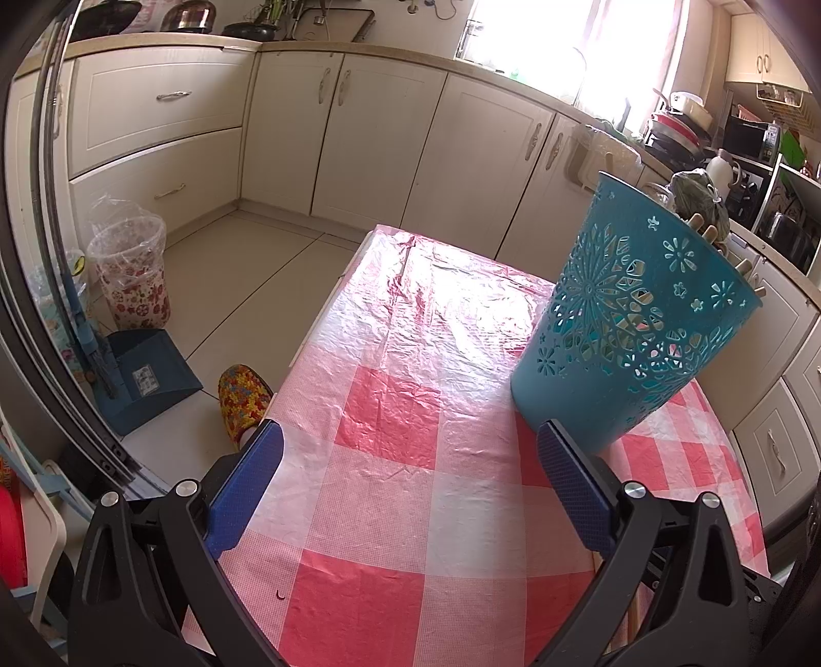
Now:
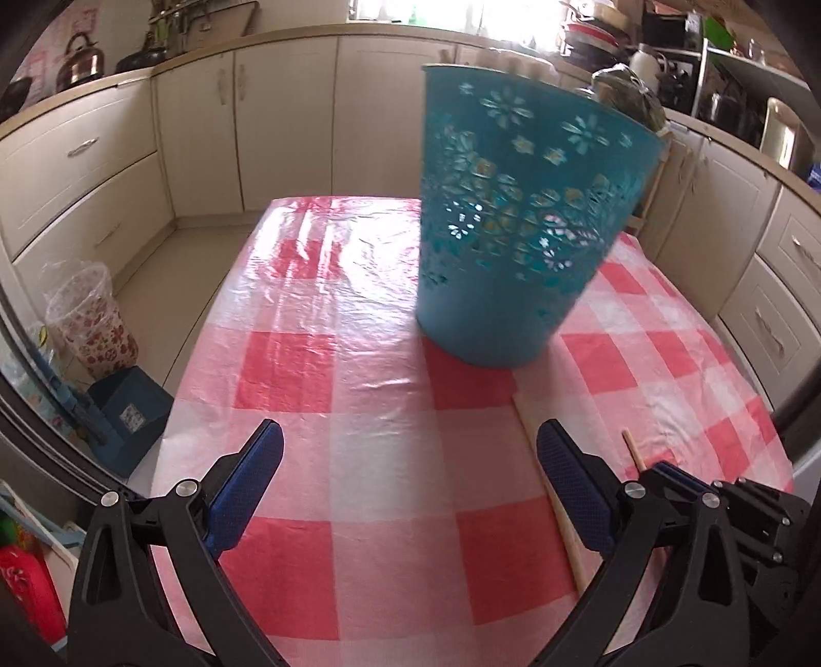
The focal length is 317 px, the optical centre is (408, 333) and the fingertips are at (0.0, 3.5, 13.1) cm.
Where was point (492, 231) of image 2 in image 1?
[627, 347]
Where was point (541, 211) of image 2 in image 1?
[669, 342]
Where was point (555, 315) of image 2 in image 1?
[635, 422]
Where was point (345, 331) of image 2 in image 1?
[450, 390]
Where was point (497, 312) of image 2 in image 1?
[598, 411]
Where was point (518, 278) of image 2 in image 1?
[628, 390]
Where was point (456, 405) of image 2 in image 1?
[539, 482]
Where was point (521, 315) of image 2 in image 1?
[615, 418]
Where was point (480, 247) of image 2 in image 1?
[611, 356]
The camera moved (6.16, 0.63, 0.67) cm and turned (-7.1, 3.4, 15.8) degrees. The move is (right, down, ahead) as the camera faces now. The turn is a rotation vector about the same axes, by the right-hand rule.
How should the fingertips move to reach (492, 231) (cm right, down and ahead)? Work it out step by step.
Same point in image 1: (627, 347)
Lens distortion: too large to triangulate
Depth ≈ 13.0 cm
Right of the camera ≈ 3.7 cm
Down from the camera ≈ -4.4 cm
Offset = (right, down, depth) − fingertips = (3.7, -4.4, 13.0) − (0.0, 3.5, 13.1) = (3.7, -7.9, -0.1) cm
Is that point where the fingertips would close? no
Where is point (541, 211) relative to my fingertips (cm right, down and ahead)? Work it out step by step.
Same point in image 1: (669, 342)
Lens distortion: too large to triangulate
Depth ≈ 11.3 cm
Right of the camera ≈ 5.3 cm
Down from the camera ≈ -4.9 cm
Offset = (right, down, depth) − fingertips = (5.3, -4.9, 11.3) − (0.0, 3.5, 13.1) = (5.3, -8.4, -1.8) cm
Is that point where the fingertips would close? no
